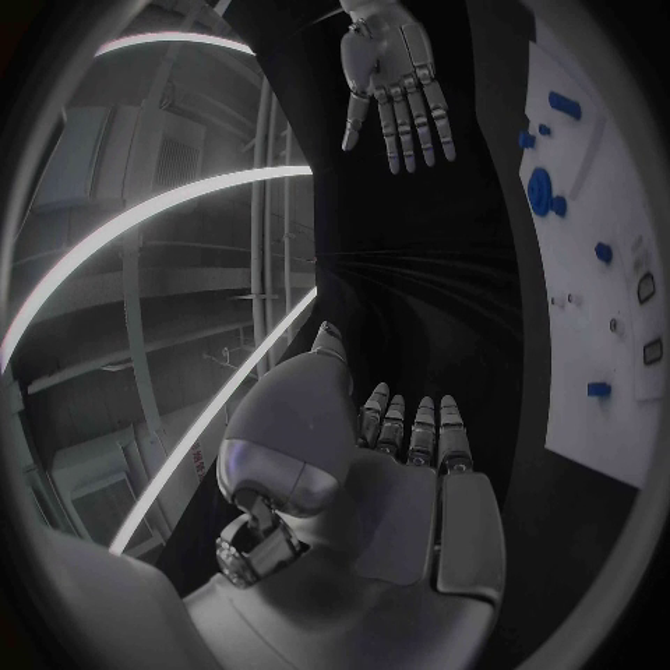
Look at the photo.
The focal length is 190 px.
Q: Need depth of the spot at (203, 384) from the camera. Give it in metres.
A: 2.058 metres
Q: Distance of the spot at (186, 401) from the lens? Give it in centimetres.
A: 187.6 centimetres
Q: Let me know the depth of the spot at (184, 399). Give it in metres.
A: 1.861 metres
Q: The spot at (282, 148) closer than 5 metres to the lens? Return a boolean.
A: true
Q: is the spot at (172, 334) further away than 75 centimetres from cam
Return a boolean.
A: true
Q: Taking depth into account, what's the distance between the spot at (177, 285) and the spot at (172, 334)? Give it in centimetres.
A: 42.5 centimetres
